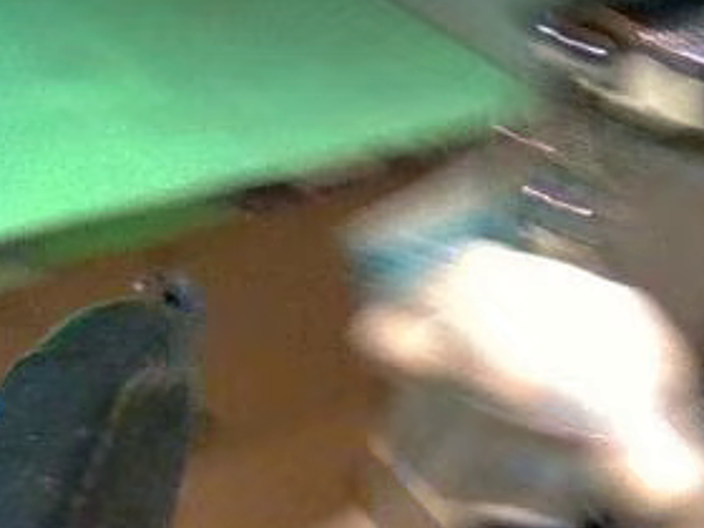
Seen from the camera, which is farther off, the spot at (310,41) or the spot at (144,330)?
The farther one is the spot at (310,41).
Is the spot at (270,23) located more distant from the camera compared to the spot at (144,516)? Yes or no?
yes
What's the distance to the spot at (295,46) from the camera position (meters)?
0.81 meters from the camera.
